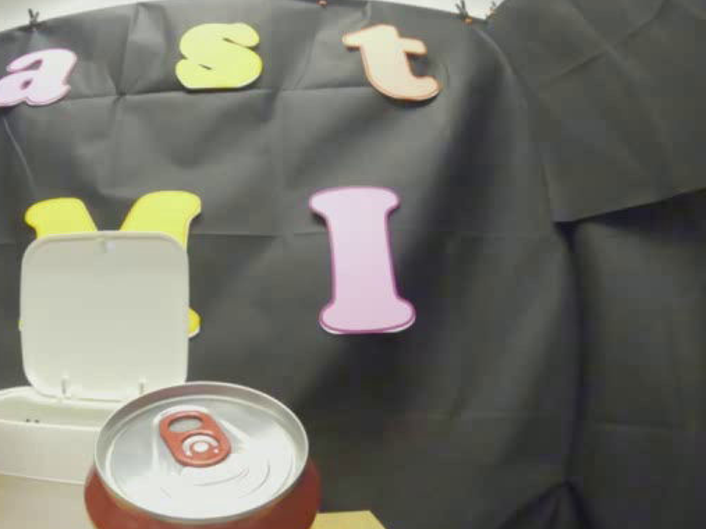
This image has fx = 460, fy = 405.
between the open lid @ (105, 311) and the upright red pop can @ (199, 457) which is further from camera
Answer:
The open lid.
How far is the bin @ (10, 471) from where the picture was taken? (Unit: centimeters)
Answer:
20 cm.
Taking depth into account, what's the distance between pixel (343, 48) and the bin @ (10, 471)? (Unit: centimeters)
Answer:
106 cm.
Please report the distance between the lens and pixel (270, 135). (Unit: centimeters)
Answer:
86 cm.
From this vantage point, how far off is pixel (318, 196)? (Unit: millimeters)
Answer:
810 mm.
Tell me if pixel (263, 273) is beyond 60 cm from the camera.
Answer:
Yes.
